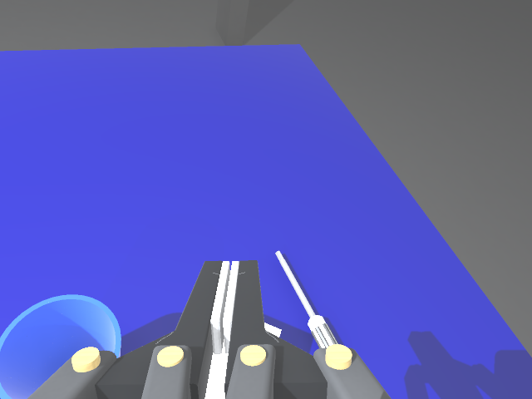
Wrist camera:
[INFO] the screwdriver distance from fingertips: 24 cm
[INFO] the cup forward distance from tips along the approach axis: 11 cm
[INFO] the spot at pixel (28, 294) distance (gripper tips): 28 cm
[INFO] the cup lateral displacement from the jaws: Left by 13 cm
[INFO] fingertip centering move for the spot at pixel (450, 362): Right by 18 cm and down by 20 cm
[INFO] TCP to the spot at pixel (450, 362) along tool axis: 18 cm
